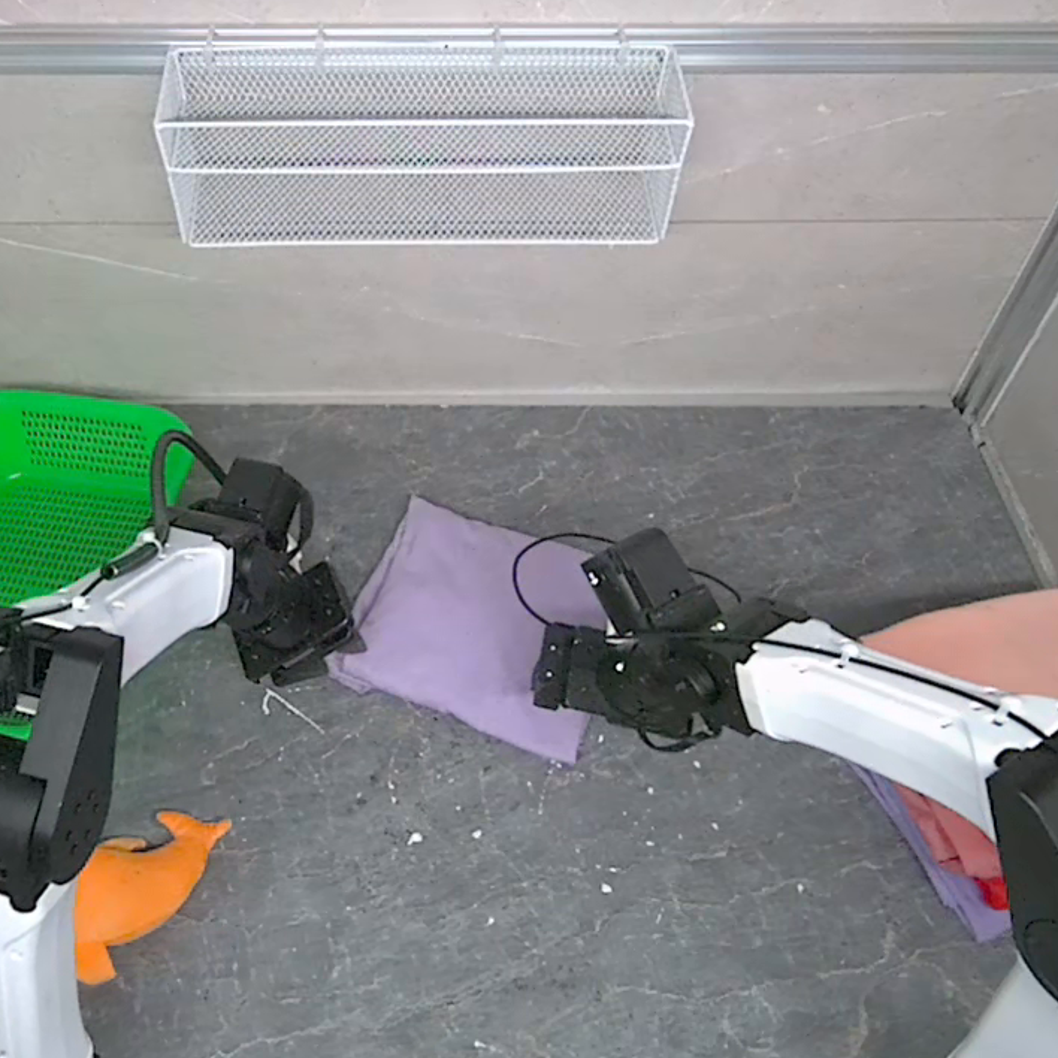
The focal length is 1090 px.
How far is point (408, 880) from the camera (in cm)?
89.1
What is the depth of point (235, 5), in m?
0.916
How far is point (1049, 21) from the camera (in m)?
0.932
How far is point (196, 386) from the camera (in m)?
1.243
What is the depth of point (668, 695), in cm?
70.0
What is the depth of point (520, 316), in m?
1.172
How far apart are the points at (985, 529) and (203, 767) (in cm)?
82.1
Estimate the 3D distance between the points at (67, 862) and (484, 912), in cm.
43.1
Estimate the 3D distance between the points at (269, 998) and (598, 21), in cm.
83.9
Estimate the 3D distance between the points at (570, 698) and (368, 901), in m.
0.236
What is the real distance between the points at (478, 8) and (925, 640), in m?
0.660
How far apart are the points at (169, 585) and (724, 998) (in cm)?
53.7
